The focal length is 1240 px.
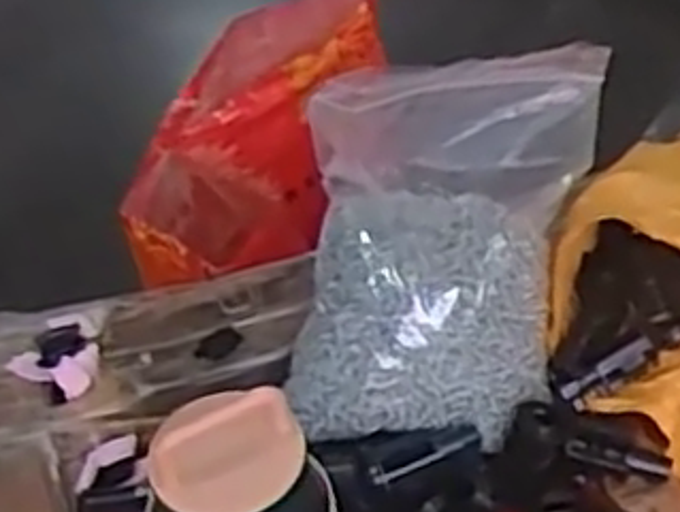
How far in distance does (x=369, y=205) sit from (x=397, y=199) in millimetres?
15

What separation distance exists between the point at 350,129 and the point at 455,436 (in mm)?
152

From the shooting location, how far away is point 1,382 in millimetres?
646

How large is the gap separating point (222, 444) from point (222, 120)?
0.507 metres

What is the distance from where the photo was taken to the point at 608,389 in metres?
0.609

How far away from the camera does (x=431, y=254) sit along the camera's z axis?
579mm

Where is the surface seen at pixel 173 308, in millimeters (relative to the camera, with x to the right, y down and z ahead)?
(-88, 28, 667)

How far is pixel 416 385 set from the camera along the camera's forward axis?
0.574 metres

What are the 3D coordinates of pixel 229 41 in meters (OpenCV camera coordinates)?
(-0.086, -0.167, 0.973)

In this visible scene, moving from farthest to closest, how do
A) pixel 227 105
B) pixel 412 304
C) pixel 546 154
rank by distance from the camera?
pixel 227 105, pixel 546 154, pixel 412 304

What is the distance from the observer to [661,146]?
0.691 m

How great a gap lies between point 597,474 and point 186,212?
473 mm

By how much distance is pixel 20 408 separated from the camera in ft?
2.082

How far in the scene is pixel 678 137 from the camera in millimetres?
688

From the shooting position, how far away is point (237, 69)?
3.205ft

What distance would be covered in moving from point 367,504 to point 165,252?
11.25 inches

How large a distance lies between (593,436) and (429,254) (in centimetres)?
12.2

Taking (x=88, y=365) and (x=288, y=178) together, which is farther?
(x=288, y=178)

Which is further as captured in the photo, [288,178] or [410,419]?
[288,178]

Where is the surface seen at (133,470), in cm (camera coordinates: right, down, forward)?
(-10.0, 10.5, 61.6)

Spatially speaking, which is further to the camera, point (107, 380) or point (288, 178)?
point (288, 178)

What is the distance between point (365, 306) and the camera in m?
0.580

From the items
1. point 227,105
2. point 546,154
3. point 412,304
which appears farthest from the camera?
point 227,105
